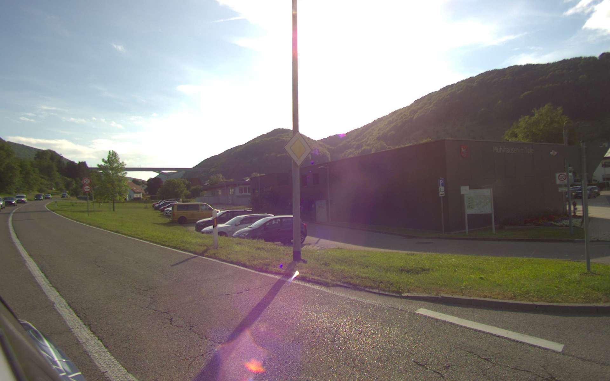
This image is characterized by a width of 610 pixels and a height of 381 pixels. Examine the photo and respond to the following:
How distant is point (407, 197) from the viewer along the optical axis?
2229 cm

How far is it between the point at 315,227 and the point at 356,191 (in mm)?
4814

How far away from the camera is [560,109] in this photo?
47.9m

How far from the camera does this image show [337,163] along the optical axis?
29205mm

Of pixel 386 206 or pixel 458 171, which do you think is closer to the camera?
pixel 458 171

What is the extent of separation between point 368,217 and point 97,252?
20.8 m

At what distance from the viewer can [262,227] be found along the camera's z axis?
1576cm

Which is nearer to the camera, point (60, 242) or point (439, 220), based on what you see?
point (60, 242)

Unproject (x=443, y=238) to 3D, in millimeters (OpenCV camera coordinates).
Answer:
(7453, 2485, 16451)

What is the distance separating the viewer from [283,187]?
4031 cm

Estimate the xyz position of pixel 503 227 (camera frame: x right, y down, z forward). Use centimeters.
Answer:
(1201, 218, 1874)

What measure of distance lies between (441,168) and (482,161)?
3652 mm

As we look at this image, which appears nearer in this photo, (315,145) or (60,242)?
(315,145)

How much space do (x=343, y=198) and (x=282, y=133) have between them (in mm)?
22174

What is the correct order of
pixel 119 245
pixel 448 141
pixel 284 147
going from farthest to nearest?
pixel 448 141 → pixel 119 245 → pixel 284 147

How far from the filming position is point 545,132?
1899 inches

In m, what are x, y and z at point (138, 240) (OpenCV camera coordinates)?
(-5.65, 1.74, 11.06)

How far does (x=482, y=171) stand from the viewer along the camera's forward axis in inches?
827

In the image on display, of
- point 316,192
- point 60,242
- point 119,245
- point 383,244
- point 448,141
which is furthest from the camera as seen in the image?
point 316,192

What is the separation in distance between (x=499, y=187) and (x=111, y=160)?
44.1 metres

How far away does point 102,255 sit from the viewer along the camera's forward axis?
7993 mm

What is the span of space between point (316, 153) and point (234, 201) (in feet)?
207

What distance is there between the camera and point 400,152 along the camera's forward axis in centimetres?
2267
